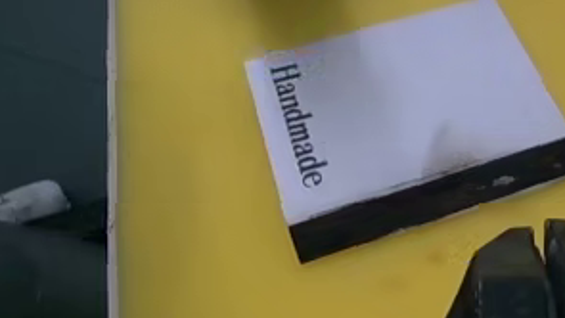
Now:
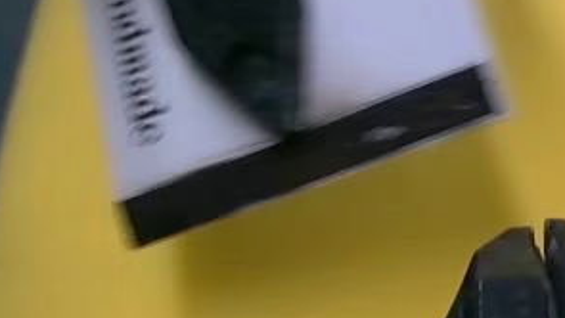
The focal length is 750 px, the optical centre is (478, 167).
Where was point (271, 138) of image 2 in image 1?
moved
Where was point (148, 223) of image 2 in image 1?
moved
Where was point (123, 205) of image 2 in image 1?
moved
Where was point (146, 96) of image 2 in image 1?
moved
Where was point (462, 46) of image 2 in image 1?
moved
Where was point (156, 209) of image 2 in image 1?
moved
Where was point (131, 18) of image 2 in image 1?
moved
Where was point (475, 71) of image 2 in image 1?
moved
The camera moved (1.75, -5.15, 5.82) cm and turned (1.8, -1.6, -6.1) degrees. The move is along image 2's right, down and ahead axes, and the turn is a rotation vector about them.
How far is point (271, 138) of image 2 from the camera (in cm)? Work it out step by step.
In image 1: it moved, so can't triangulate
Depth by eye ≈ 15.5 cm
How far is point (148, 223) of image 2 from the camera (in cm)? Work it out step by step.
In image 1: it moved, so can't triangulate
Depth by eye ≈ 15.8 cm
